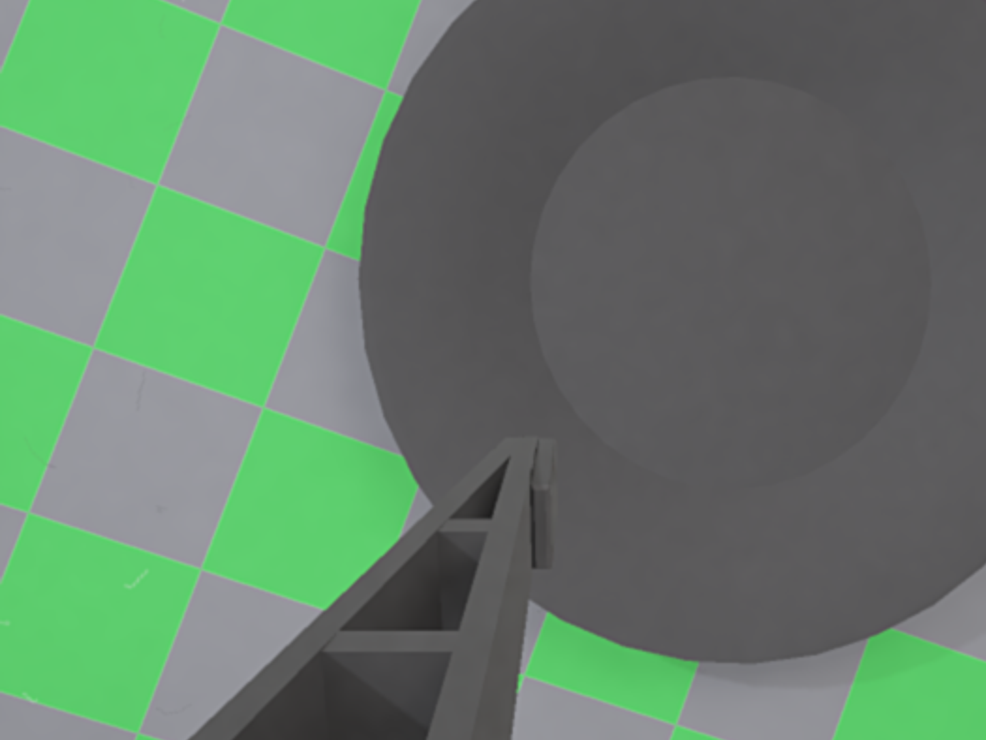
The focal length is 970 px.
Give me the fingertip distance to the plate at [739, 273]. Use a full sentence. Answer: The plate is located 0.135 m from the end effector's fingertips.
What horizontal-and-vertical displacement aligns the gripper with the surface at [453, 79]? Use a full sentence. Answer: In the wrist camera view, aligning the jaws with the surface at [453, 79] takes a move of 0.063 m left and 0.045 m up.
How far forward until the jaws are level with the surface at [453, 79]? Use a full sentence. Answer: Depth-wise, along the approach, the surface at [453, 79] lies in front of the fingers by 0.124 m.
